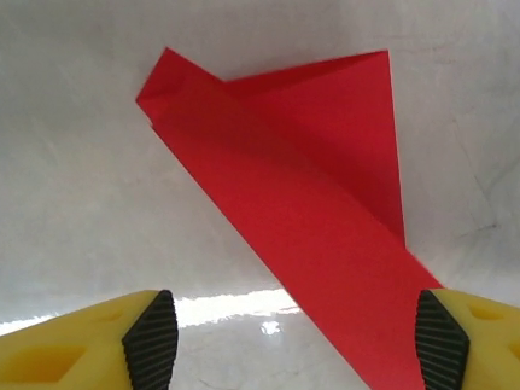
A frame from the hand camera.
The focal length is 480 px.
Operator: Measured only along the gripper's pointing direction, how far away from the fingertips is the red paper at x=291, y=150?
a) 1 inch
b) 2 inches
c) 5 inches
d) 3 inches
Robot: d
